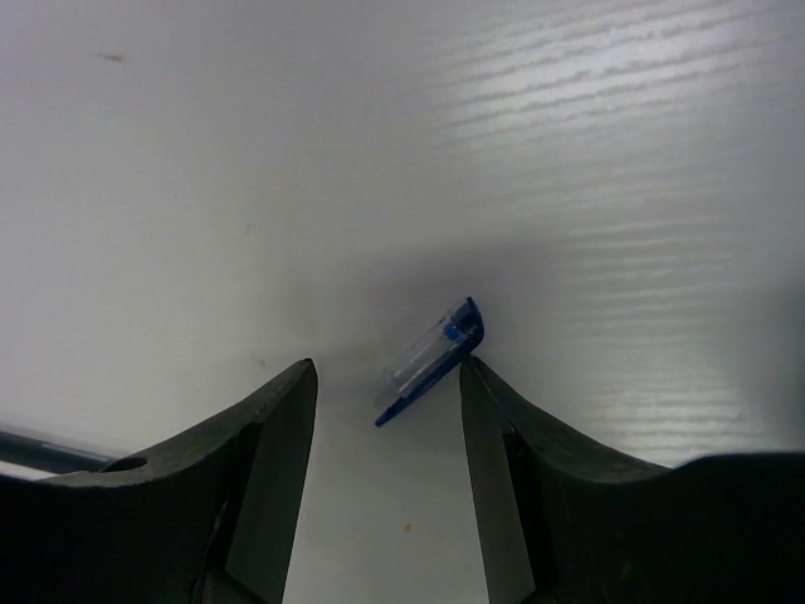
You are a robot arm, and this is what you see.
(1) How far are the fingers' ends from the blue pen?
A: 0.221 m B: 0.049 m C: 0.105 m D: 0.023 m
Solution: D
